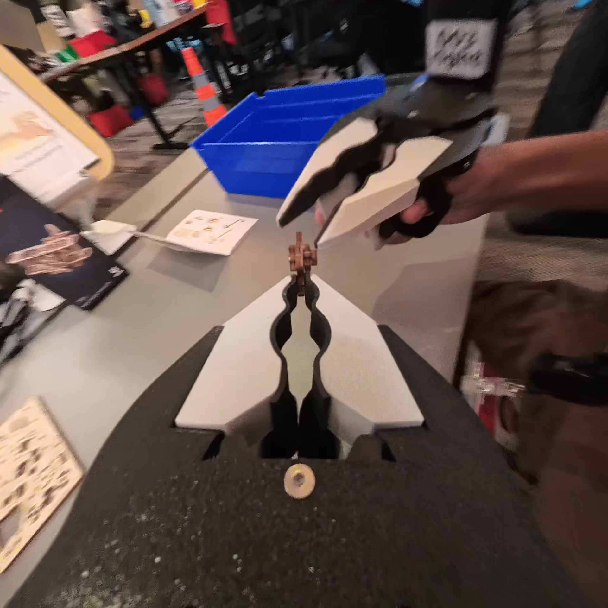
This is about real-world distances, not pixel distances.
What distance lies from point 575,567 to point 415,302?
209 mm

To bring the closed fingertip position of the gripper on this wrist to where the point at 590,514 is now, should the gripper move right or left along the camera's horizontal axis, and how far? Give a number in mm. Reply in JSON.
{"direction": "right", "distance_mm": 168}

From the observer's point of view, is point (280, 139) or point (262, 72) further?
point (262, 72)

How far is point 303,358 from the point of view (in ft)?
0.919

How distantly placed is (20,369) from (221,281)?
32.7 centimetres

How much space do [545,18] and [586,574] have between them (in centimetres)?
389.2

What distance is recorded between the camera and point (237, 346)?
8.7 cm

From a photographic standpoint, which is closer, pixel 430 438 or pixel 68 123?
pixel 430 438

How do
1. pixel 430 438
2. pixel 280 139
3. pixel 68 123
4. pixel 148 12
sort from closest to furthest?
pixel 430 438
pixel 68 123
pixel 280 139
pixel 148 12

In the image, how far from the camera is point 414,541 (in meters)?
0.042

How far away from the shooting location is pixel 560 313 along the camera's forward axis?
0.273 metres

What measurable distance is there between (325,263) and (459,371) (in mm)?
202

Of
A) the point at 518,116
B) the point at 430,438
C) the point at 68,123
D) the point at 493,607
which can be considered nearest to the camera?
the point at 493,607

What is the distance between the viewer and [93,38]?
2044 mm

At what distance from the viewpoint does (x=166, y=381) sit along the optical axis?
0.074m

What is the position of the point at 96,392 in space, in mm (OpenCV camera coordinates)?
(-263, 112, 323)

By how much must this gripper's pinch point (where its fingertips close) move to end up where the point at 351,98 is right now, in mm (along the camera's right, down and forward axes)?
(86, -354, 303)

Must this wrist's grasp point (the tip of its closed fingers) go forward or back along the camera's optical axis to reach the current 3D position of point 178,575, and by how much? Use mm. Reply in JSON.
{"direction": "back", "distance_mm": 114}

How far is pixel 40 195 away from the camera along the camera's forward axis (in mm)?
388

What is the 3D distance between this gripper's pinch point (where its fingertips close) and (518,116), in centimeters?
218.9

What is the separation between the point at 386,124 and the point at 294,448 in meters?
0.269

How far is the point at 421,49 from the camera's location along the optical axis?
1376mm

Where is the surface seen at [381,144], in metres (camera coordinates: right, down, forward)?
(0.056, -0.115, 0.185)

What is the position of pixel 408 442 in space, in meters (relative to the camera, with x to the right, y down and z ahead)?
(0.025, 0.033, 0.060)

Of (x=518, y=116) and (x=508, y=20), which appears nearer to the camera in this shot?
(x=508, y=20)

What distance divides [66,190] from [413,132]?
0.504m

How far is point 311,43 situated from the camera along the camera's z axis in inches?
68.47
